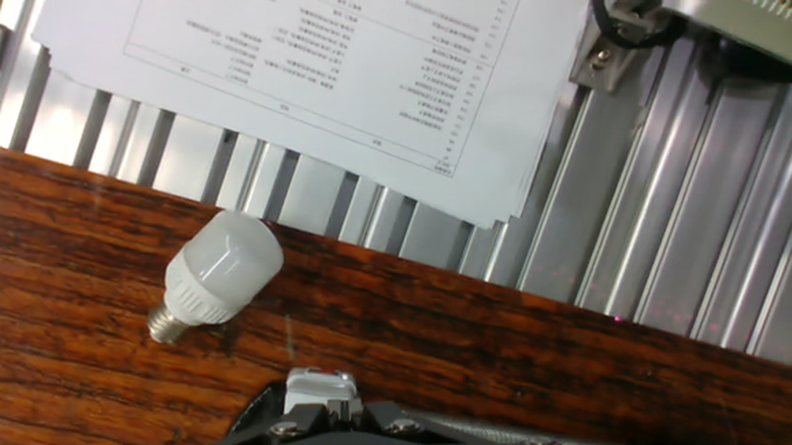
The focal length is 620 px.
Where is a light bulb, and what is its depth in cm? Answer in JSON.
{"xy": [224, 266], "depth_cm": 33.1}
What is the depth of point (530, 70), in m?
0.38
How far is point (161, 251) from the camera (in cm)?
38.1
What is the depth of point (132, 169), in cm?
38.0
